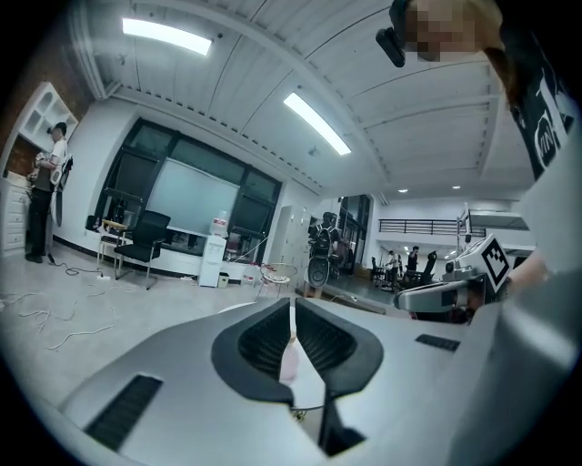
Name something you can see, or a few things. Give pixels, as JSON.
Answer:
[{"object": "container", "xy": [288, 360]}]

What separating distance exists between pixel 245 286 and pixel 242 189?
2.033 metres

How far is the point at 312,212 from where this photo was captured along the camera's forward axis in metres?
3.900

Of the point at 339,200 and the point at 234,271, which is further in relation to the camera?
the point at 339,200

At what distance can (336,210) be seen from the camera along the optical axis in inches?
183.00

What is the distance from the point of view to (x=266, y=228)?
324.3cm

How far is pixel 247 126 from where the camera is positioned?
2059 millimetres

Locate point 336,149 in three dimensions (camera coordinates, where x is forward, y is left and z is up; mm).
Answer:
(1809, -671, 1244)

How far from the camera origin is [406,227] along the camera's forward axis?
6.154m

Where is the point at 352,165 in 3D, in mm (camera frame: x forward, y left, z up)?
(2531, -1269, 1404)

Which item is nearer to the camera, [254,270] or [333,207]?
[254,270]

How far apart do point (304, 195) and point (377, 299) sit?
311.4cm

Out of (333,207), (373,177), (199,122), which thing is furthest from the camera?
(333,207)

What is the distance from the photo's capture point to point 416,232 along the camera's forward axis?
567.4 centimetres

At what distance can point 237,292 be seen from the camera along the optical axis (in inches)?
83.32

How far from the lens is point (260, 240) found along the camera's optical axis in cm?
321.5

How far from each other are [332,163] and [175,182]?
3147mm

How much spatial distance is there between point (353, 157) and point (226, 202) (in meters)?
2.717
